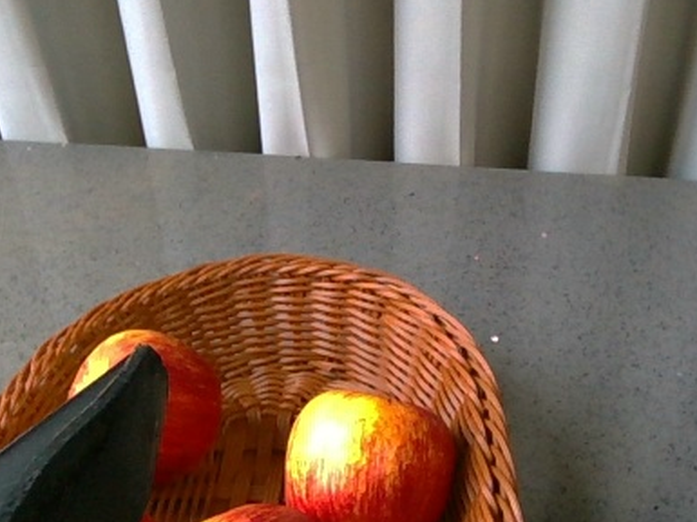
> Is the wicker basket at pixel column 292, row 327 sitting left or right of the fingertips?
left
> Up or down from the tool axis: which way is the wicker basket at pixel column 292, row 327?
down
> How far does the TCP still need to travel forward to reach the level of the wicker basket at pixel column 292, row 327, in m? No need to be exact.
0.26
